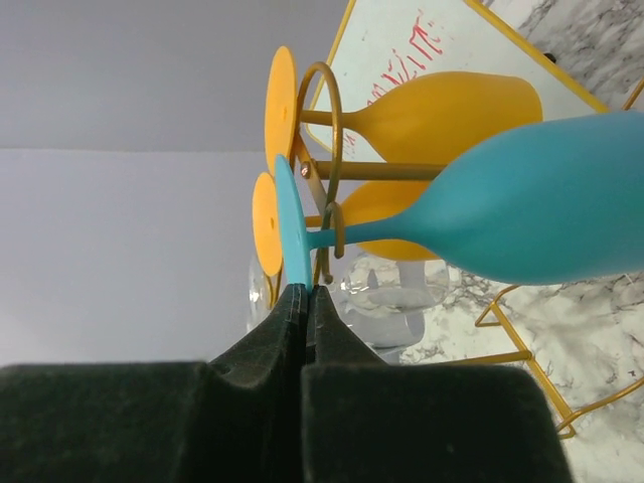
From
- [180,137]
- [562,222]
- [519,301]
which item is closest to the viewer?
[562,222]

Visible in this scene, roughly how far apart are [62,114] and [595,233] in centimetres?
87.8

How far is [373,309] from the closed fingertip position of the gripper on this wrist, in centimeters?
23.4

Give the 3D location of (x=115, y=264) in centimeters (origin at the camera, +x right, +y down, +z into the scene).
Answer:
(-43.1, 4.1, 80.5)

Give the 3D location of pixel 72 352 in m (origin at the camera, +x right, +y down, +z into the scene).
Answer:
(-0.484, 0.208, 0.748)

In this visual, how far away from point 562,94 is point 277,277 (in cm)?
30.3

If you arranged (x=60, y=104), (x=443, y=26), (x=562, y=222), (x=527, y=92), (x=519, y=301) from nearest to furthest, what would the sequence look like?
(x=562, y=222) < (x=527, y=92) < (x=443, y=26) < (x=519, y=301) < (x=60, y=104)

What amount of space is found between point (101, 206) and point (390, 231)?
0.828 metres

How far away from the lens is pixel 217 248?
2.833 feet

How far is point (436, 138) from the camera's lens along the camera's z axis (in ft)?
0.795

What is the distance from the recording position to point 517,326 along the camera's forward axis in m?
0.515

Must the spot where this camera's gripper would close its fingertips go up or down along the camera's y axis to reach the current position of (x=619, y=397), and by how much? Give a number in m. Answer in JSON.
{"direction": "down", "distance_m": 0.129}

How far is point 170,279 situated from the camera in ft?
2.704

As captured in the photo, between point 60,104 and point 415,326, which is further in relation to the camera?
point 60,104

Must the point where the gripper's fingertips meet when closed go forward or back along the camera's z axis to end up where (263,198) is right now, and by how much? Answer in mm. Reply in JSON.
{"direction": "forward", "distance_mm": 142}

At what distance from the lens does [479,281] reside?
0.591 meters

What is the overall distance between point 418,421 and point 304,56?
0.686 metres

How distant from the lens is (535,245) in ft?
0.494

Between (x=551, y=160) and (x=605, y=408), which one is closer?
(x=551, y=160)

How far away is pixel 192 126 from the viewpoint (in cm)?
81.2

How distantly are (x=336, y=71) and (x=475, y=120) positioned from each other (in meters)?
0.305

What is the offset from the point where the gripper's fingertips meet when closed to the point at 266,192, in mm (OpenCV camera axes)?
(-37, -57, 136)

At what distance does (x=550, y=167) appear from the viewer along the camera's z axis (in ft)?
0.479

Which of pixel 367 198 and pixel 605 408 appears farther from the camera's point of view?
pixel 605 408

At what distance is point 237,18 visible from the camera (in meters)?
0.556

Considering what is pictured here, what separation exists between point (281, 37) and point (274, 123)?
418 millimetres

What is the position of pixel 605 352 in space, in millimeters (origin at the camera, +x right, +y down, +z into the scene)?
(287, 111, 399)
